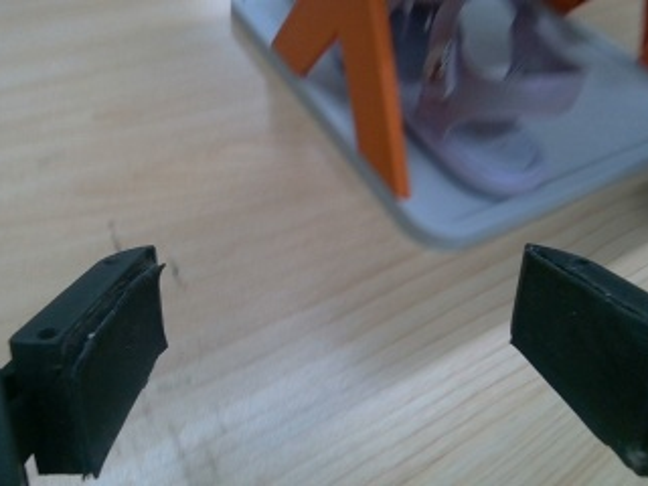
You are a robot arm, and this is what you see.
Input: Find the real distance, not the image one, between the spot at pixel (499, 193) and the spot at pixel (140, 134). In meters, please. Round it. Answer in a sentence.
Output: It comes to 0.19 m.
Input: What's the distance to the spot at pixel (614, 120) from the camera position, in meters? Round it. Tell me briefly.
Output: Depth: 0.28 m.
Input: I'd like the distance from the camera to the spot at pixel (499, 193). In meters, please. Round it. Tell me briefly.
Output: Roughly 0.22 m from the viewpoint.
